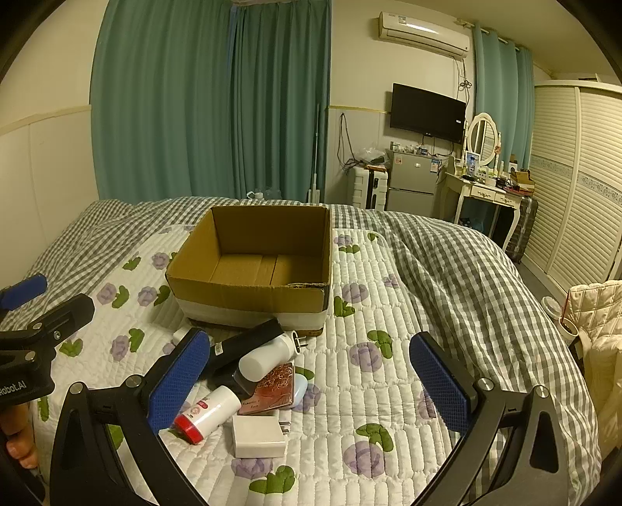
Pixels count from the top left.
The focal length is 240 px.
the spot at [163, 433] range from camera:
17 cm
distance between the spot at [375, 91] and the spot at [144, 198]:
201 cm
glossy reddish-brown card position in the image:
[272, 389]
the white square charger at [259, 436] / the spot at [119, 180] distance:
130 cm
